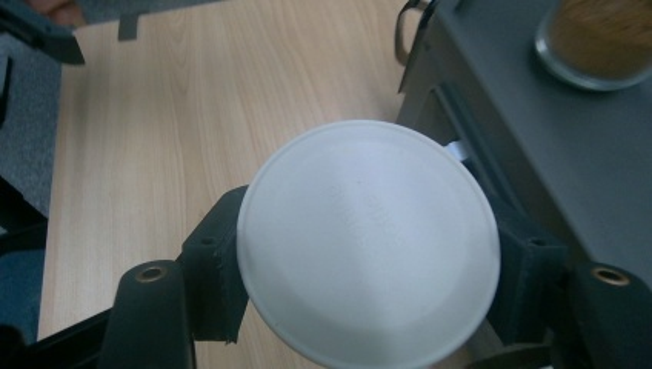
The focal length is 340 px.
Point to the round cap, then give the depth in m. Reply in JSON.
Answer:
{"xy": [368, 243], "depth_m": 0.084}

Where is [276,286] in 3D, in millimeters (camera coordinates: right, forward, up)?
(-11, 78, -24)

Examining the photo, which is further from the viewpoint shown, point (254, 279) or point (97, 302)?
point (97, 302)

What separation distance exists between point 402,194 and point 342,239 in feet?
0.07

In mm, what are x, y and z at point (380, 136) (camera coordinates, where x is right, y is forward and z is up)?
(16, 94, 14)

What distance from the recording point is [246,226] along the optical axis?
0.08 meters

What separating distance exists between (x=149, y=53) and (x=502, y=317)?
0.52m

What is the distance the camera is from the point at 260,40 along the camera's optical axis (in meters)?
0.47

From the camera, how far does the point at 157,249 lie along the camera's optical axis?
0.33 m

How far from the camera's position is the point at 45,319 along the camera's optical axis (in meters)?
0.30

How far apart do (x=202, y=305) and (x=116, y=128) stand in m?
0.40

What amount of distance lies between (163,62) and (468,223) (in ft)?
1.57

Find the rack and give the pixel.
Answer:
[554, 145]

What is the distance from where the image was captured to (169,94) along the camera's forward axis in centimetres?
42.0

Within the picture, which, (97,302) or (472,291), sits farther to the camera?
(97,302)

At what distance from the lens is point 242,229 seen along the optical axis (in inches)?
3.27

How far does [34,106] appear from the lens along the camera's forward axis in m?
1.34

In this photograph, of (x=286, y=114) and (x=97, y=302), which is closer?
(x=97, y=302)

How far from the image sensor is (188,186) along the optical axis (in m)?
0.35
